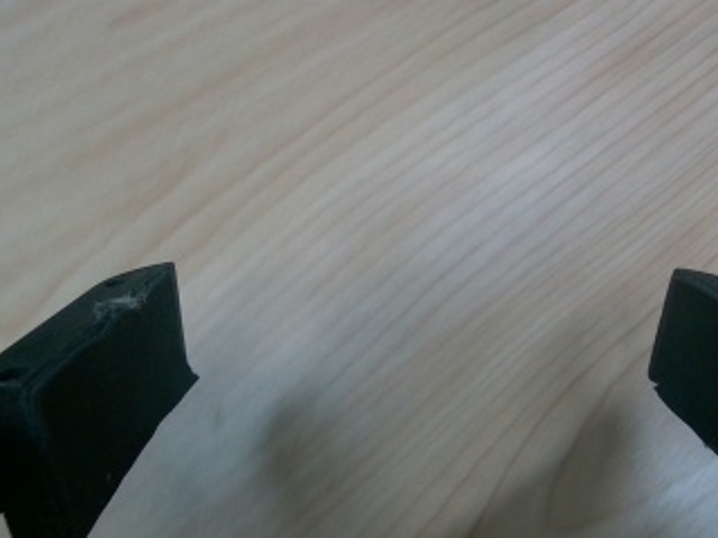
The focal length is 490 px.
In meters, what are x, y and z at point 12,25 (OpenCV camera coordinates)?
(-0.145, -0.102, 0.205)

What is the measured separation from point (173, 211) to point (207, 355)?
48 millimetres

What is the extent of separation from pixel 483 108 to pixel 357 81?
43mm

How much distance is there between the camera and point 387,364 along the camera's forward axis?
0.379 ft

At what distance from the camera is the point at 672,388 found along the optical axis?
81 mm

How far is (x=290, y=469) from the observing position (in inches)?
4.25

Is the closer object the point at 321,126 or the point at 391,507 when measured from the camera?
the point at 391,507

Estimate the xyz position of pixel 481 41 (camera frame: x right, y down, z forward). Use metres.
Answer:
(0.041, -0.077, 0.161)

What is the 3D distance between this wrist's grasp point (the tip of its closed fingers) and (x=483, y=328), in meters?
0.019

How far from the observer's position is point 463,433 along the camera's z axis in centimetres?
10.6

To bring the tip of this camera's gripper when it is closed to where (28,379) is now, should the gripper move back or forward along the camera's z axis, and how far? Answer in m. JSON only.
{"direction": "back", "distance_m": 0.056}

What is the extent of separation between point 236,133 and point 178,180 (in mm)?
24

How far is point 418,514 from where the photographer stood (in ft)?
0.327

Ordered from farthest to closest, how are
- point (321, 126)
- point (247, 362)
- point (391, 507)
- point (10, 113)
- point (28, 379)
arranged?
1. point (10, 113)
2. point (321, 126)
3. point (247, 362)
4. point (391, 507)
5. point (28, 379)

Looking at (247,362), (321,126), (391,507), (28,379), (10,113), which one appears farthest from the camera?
(10,113)

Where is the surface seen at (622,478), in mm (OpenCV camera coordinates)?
(54, 43, 97)

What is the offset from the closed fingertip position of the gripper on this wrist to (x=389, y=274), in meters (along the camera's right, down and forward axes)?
(-0.005, -0.005, 0.014)

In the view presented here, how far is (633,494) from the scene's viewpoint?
0.312 ft

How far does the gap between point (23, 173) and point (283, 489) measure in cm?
13.8

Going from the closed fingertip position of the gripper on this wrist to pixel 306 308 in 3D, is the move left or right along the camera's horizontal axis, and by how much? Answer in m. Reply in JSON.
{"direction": "left", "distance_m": 0.027}

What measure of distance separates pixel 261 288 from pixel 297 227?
20mm

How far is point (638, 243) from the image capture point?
119mm

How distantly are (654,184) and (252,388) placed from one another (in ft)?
0.381

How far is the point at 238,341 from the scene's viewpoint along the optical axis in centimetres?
12.4

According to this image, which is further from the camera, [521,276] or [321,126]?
[321,126]

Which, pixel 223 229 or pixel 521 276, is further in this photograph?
pixel 223 229

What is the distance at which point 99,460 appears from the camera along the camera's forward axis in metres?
0.066
